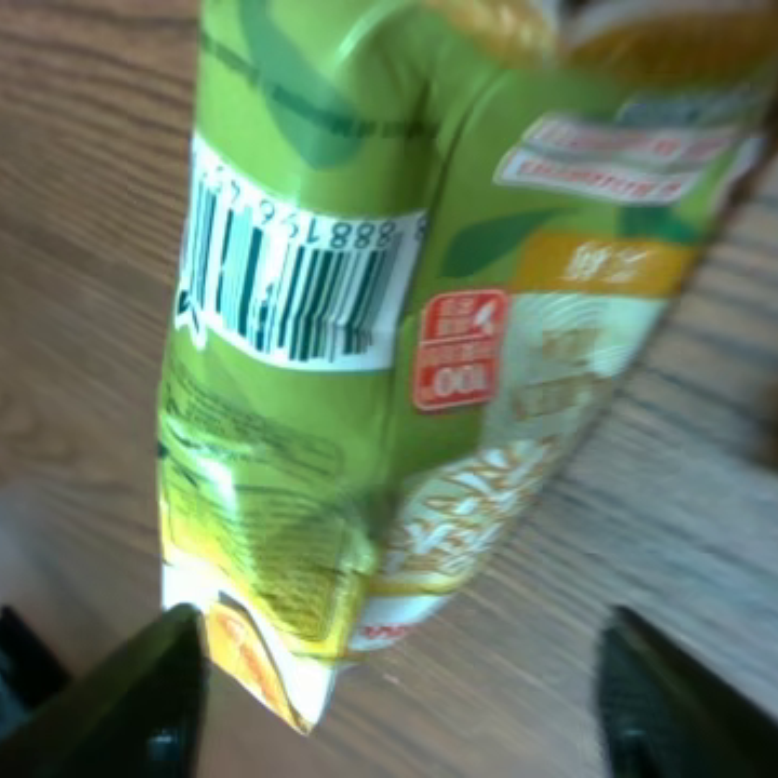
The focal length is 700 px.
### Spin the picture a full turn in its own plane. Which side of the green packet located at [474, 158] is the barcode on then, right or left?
Left

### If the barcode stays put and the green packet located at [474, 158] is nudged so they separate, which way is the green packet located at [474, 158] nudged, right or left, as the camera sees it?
Right

